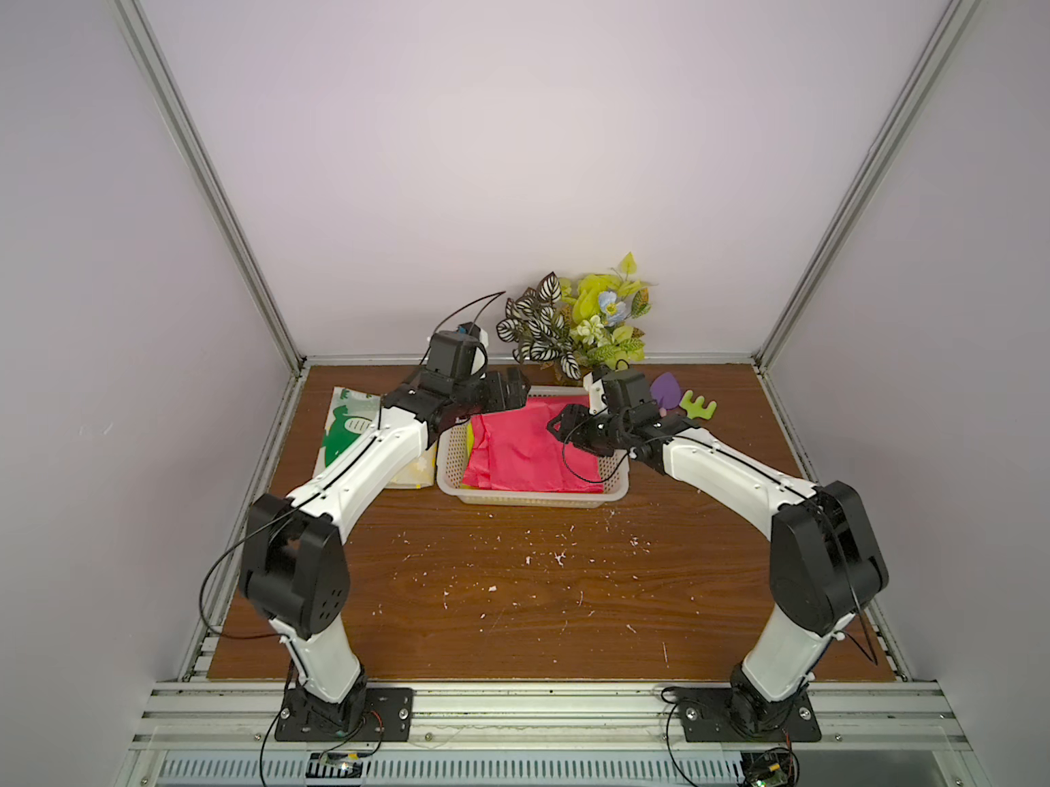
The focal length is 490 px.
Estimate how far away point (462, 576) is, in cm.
89.3
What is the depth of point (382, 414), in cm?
60.3
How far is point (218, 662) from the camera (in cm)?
81.0
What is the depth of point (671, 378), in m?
1.181
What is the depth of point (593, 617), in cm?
84.4
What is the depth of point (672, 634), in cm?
82.7
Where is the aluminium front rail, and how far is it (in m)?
(637, 715), 0.760 m
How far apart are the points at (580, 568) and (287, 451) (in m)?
0.666
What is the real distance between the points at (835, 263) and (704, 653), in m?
0.802
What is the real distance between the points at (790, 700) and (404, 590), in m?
0.596
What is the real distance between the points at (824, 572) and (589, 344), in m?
0.567
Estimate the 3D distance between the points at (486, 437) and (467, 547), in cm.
21.3
